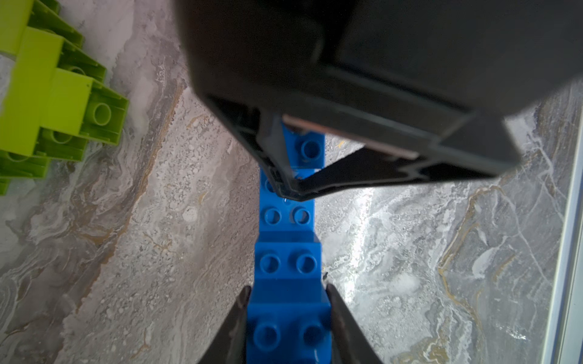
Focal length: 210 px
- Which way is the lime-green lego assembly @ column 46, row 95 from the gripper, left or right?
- Compared with the jaws, the lime-green lego assembly @ column 46, row 95 is off to the left.
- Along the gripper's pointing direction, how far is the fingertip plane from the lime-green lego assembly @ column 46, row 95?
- The axial distance from the jaws to the lime-green lego assembly @ column 46, row 95 is 5.5 centimeters.
